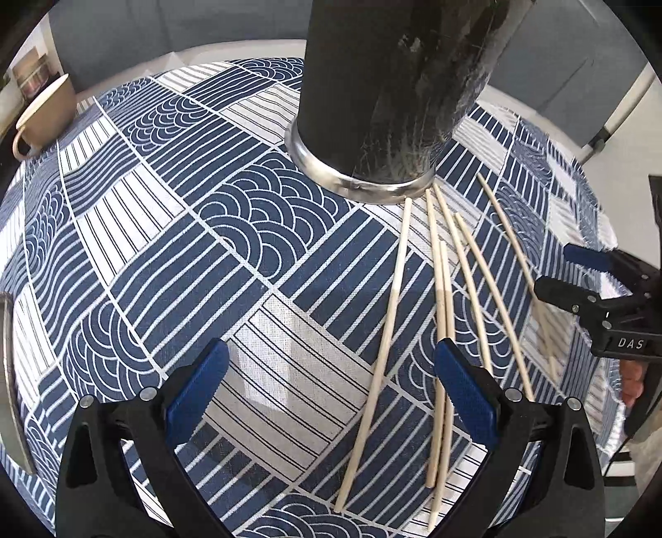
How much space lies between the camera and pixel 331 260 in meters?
0.139

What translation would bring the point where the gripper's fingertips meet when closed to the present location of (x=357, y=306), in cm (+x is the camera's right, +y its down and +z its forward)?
(1.4, -1.5, 0.1)

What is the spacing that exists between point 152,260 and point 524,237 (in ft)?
0.929

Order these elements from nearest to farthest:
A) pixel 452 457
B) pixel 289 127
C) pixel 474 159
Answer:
1. pixel 452 457
2. pixel 289 127
3. pixel 474 159

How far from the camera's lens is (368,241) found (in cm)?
14.7

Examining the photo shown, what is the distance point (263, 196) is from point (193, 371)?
108mm

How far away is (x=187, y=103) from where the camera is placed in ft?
0.574

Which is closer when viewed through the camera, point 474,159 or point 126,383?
point 126,383

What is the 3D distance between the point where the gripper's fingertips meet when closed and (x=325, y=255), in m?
0.044

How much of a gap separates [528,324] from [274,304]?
18.2 centimetres

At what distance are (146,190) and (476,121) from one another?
34.9cm

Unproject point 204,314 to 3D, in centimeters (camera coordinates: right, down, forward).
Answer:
(-6.4, 2.3, 11.7)

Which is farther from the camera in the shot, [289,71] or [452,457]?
[289,71]

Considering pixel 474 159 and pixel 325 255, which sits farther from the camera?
pixel 474 159

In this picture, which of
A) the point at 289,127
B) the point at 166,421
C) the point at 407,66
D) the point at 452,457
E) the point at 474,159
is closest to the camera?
the point at 166,421

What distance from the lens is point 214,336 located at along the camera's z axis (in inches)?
4.49

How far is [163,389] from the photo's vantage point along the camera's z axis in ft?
0.212

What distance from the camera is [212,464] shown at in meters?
0.089

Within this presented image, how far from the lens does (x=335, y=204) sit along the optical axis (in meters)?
0.153

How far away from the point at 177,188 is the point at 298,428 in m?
0.160

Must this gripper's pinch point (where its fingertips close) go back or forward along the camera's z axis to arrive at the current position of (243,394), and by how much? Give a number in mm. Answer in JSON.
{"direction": "back", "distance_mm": 24}

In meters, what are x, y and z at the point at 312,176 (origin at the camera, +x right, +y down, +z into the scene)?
(-0.012, -0.060, 0.156)

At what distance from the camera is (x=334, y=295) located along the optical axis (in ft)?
0.434

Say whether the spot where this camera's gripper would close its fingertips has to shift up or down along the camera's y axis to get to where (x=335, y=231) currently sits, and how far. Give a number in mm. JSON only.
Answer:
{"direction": "up", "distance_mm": 56}

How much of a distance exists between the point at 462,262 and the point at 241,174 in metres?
0.155

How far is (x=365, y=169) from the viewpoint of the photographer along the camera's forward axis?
142 millimetres

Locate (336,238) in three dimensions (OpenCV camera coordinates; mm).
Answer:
(4, -18, 144)
